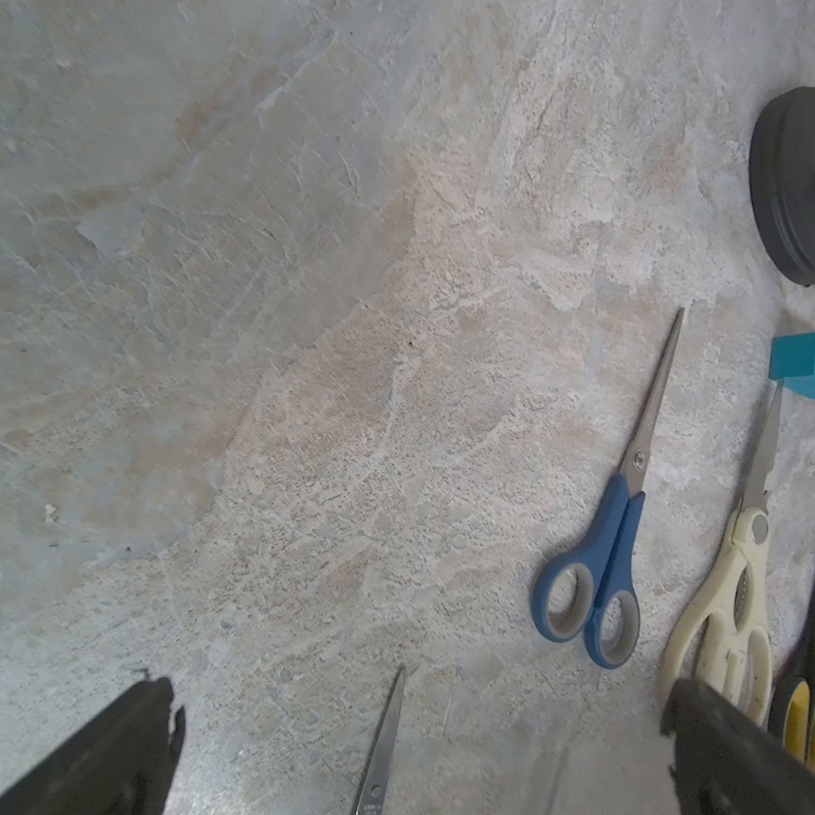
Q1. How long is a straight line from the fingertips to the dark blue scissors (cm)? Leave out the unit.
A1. 16.5

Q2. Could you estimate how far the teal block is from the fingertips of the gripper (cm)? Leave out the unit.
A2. 30.8

